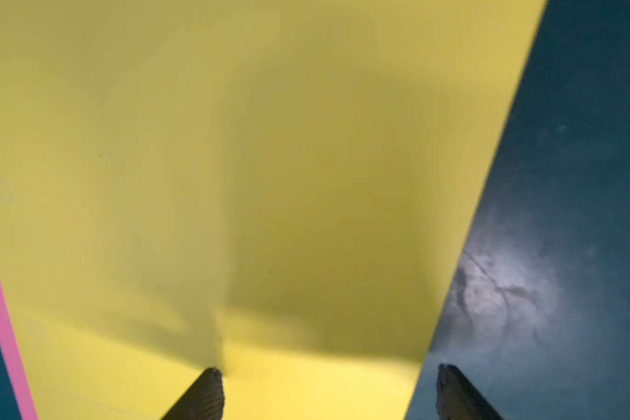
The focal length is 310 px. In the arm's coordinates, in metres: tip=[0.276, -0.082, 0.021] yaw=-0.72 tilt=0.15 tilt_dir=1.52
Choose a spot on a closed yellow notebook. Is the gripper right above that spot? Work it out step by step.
Closed yellow notebook: at (178, 132)
Where the gripper would land: (334, 335)
Gap right in the image ≈ -0.043 m
Gap up in the image ≈ 0.064 m
Image right, in the arm's axes = (cos(yaw), sin(yaw)) = (cos(-0.72), sin(-0.72)) = (0.752, -0.659)
Image up, in the arm's axes = (-sin(yaw), cos(yaw)) = (0.659, 0.752)
Move = gap right * image right + gap up * image up = -0.043 * (0.752, -0.659) + 0.064 * (0.659, 0.752) = (0.010, 0.076) m
Target = tip + move = (0.276, -0.082) + (0.010, 0.076) = (0.286, -0.006) m
Distance to move = sqrt(0.010^2 + 0.076^2) = 0.077 m
Lined up (within 0.02 m)? 0.077 >= 0.02, so no
